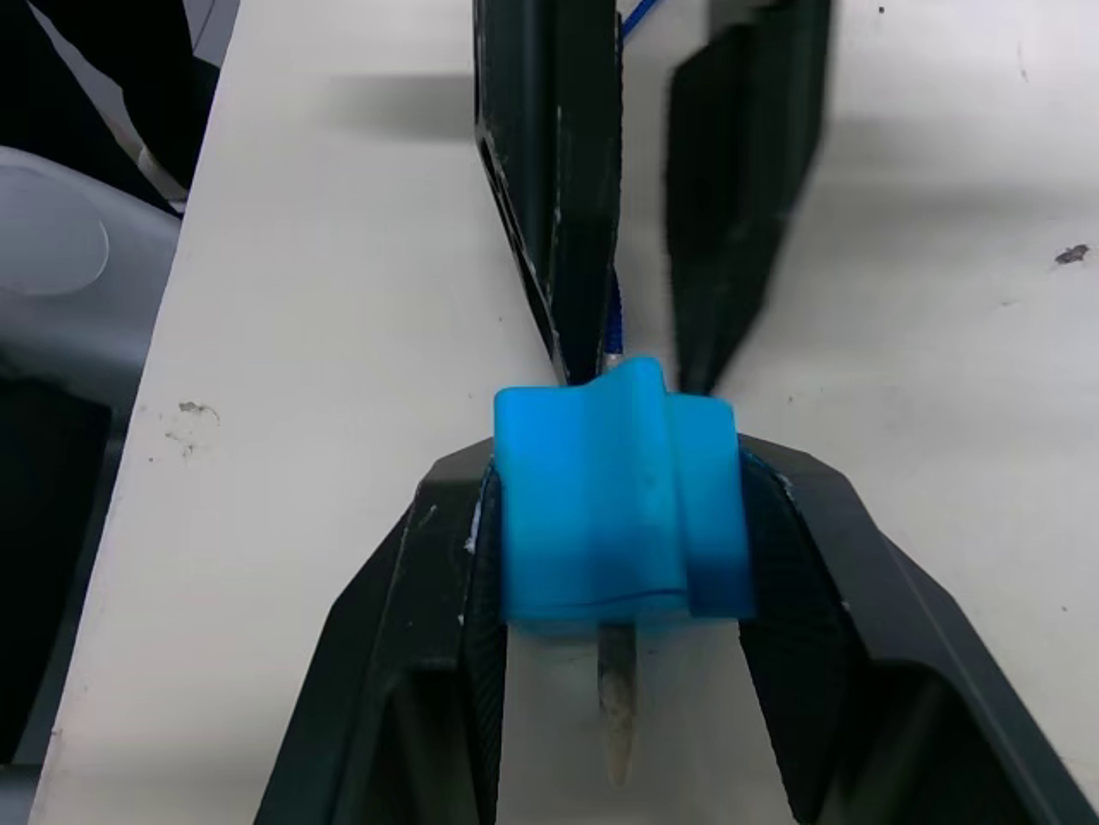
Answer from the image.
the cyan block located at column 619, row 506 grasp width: 28 millimetres.
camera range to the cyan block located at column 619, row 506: 75 millimetres.
